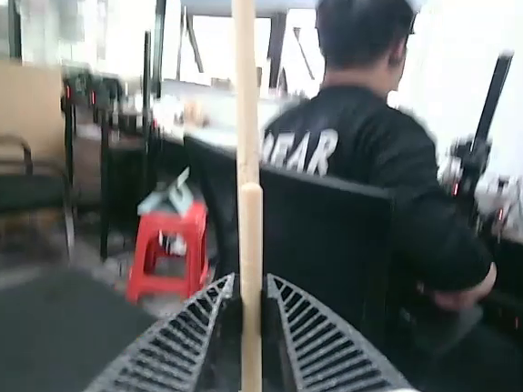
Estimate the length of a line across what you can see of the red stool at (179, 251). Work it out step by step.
Real span ≈ 25.0 cm
Edges: (135, 253), (205, 250)
Span in the image = √((205 − 135)² + (253 − 250)²) = 70 px
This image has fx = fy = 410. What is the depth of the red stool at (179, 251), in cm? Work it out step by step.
Depth = focal length × real span / span in the image = 410 × 25.0 / 70 = 146.4 cm
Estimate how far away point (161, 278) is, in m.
1.585
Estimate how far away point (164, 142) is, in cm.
173.5
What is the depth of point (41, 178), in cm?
157.3
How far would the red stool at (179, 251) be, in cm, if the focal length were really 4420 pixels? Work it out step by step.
Depth = focal length × real span / span in the image = 4420 × 25.0 / 70 = 1578.6 cm
